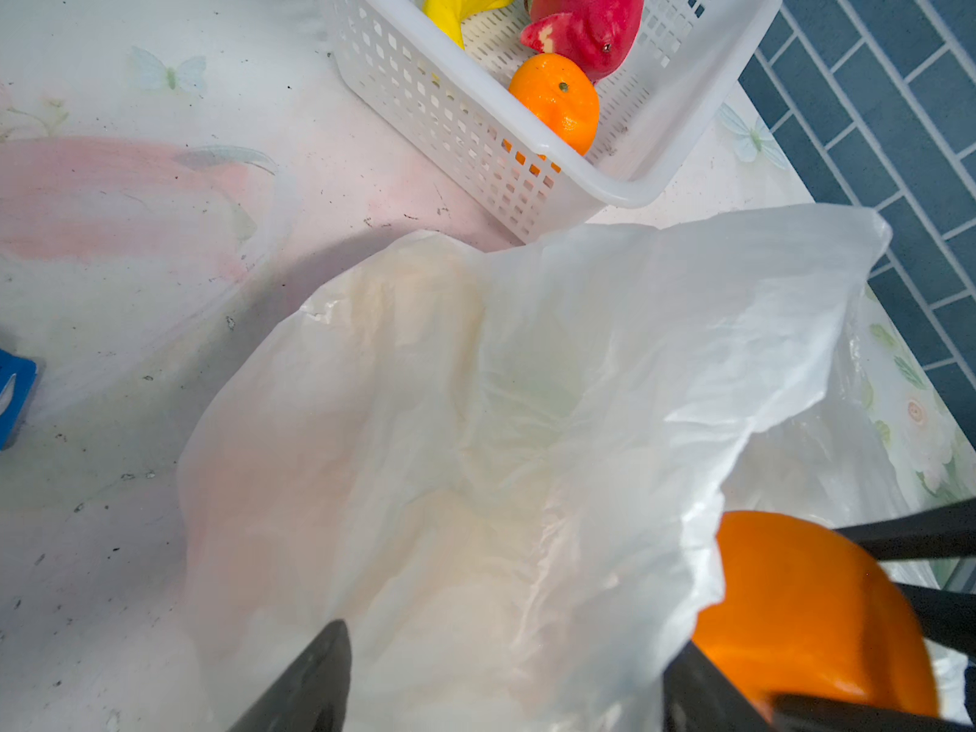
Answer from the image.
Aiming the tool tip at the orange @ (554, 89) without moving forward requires 3.9cm to the right and 13.5cm up.
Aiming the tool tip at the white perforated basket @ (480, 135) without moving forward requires 1.1cm to the left and 10.6cm up.
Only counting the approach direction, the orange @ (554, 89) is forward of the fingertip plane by 28.3cm.
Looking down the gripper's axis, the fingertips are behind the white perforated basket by 22.1cm.
